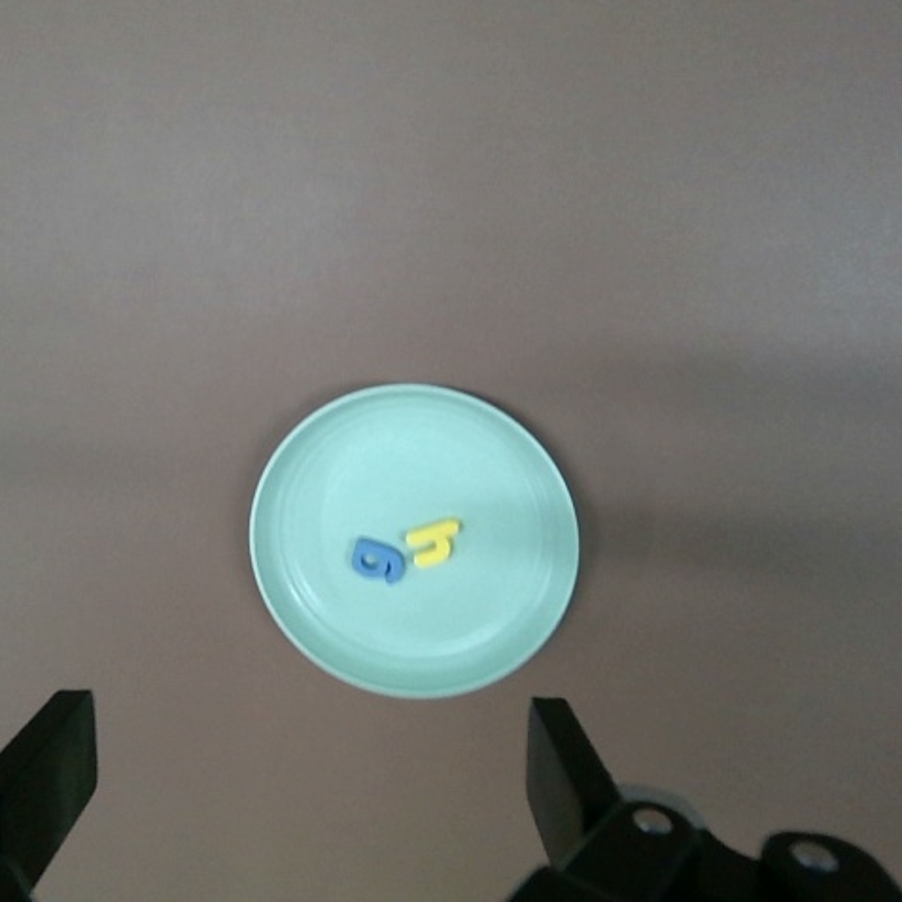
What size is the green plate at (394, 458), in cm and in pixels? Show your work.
Actual size ≈ 19.9 cm
Edge pixels: (250, 540), (577, 540)
Size in the image = 577 − 250 = 327 px
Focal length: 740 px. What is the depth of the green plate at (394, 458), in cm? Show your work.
Depth = focal length × actual size / size in the image = 740 × 19.9 / 327 = 45.0 cm
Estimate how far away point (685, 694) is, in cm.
46.6
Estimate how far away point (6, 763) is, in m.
0.12
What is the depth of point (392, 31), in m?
0.41
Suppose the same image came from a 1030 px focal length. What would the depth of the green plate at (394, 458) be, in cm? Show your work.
Depth = focal length × actual size / size in the image = 1030 × 19.9 / 327 = 62.7 cm
